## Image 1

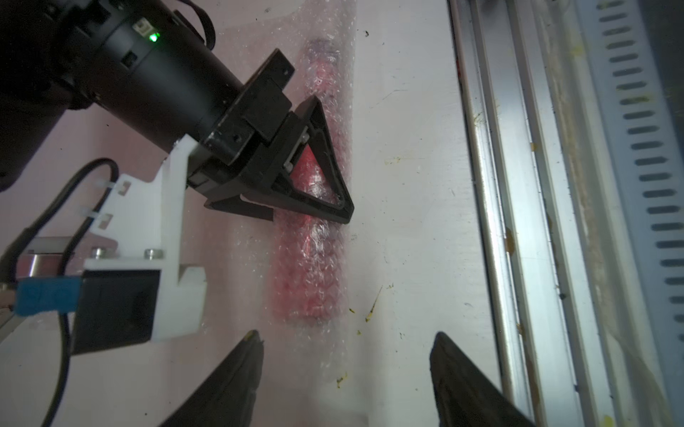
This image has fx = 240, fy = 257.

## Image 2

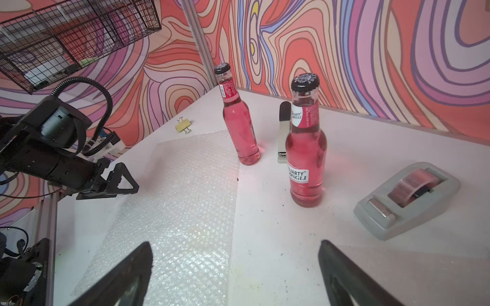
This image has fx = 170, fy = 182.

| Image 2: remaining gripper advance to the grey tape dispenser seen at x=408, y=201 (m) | 0.126 |
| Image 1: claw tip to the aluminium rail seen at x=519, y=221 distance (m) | 0.167 |
